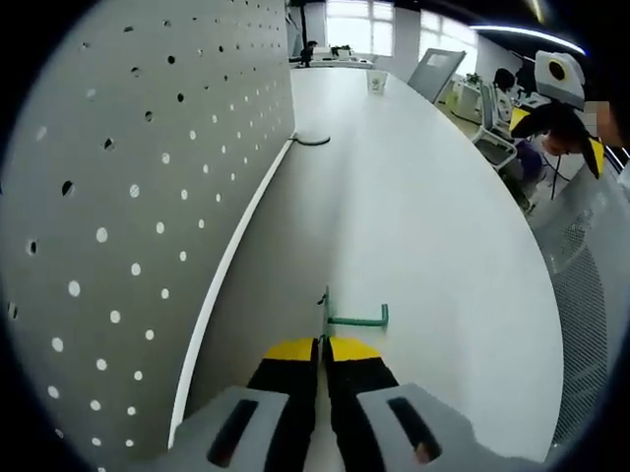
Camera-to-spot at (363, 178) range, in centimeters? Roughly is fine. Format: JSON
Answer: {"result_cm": 22}
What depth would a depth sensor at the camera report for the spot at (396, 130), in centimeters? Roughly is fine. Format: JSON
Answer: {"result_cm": 32}
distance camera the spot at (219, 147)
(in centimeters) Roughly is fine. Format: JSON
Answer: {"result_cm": 13}
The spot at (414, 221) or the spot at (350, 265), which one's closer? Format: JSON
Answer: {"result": "spot at (350, 265)"}
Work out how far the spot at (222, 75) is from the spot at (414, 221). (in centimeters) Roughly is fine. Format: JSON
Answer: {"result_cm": 21}
